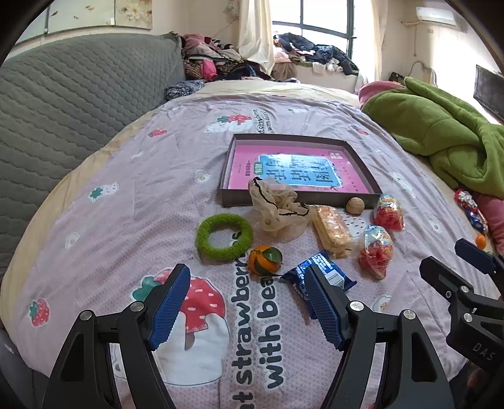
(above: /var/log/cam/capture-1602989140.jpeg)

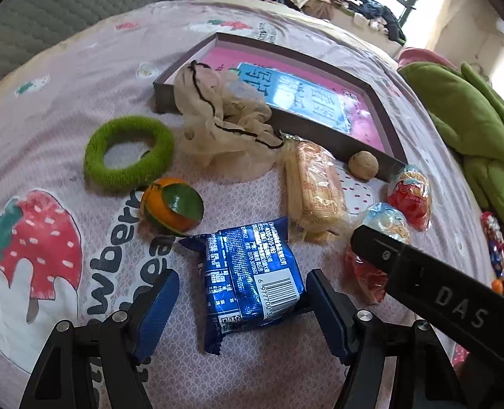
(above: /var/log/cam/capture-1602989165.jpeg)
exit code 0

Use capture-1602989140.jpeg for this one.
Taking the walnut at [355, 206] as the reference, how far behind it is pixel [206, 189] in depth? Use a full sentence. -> The difference in camera distance, pixel [206, 189] minus the walnut at [355, 206], is 2.1 inches.
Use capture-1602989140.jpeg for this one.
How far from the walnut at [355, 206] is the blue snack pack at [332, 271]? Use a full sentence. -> A straight line from the blue snack pack at [332, 271] to the walnut at [355, 206] would be 5.8 inches long.
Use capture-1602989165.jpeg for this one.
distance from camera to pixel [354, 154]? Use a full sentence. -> Pixel [354, 154] is at a depth of 8.0 inches.
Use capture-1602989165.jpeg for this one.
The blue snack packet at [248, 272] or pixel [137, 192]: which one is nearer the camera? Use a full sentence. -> Looking at the blue snack packet at [248, 272] and pixel [137, 192], the camera sits closer to the blue snack packet at [248, 272].
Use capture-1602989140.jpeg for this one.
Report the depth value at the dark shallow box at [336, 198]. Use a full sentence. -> The distance from the camera to the dark shallow box at [336, 198] comes out to 12.1 inches.
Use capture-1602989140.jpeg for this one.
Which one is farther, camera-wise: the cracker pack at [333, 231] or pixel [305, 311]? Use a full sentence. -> When the cracker pack at [333, 231] and pixel [305, 311] are compared by camera distance, the farther is the cracker pack at [333, 231].
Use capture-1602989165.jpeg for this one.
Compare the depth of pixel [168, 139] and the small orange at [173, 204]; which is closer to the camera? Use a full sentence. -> Between pixel [168, 139] and the small orange at [173, 204], the one more in the foreground is the small orange at [173, 204].
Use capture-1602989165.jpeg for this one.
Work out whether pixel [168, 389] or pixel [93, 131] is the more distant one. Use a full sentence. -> Comparing pixel [93, 131] and pixel [168, 389], the more distant object is pixel [93, 131].
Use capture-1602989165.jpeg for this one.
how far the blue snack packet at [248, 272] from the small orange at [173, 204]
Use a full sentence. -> The Euclidean distance from the blue snack packet at [248, 272] to the small orange at [173, 204] measures 2.3 inches.
